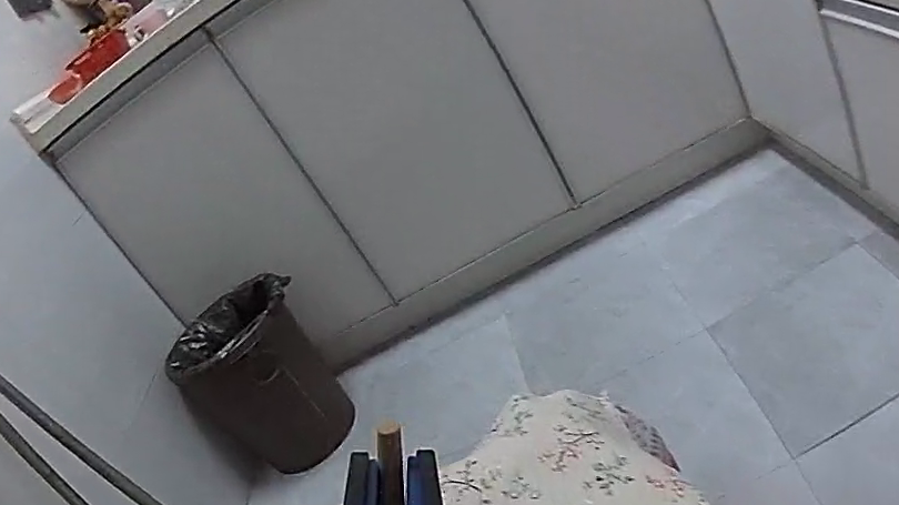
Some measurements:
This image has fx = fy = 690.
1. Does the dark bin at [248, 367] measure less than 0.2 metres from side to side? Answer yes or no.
no
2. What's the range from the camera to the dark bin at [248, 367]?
112.9 centimetres
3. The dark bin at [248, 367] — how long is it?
36.2 centimetres
